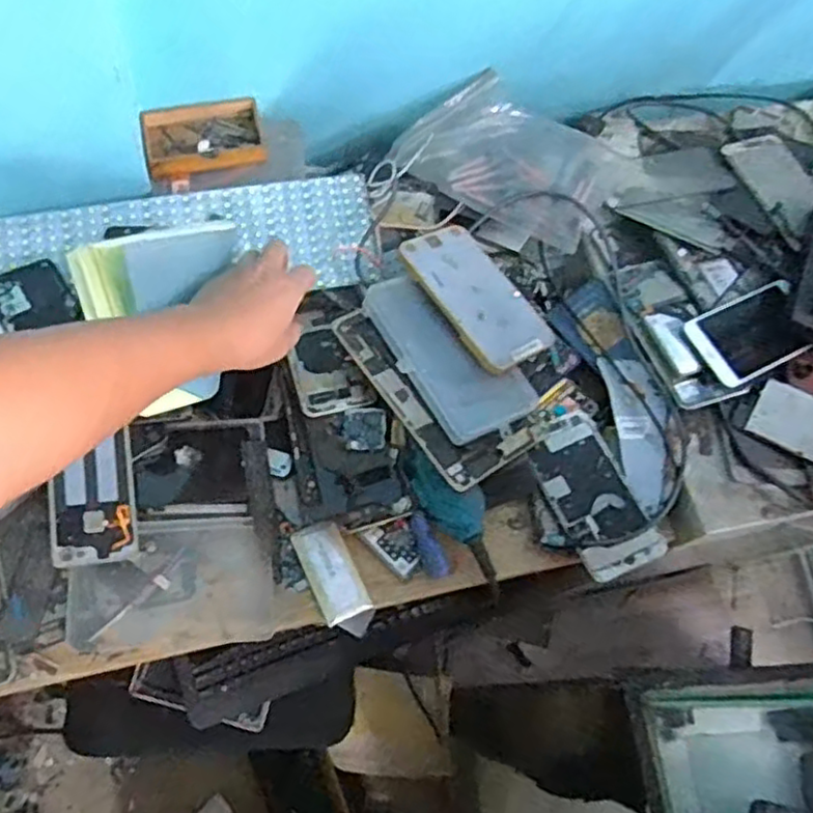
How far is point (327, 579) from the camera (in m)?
0.65
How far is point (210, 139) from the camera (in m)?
0.74
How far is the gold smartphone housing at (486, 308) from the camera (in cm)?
70.7
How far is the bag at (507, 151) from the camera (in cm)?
78.4
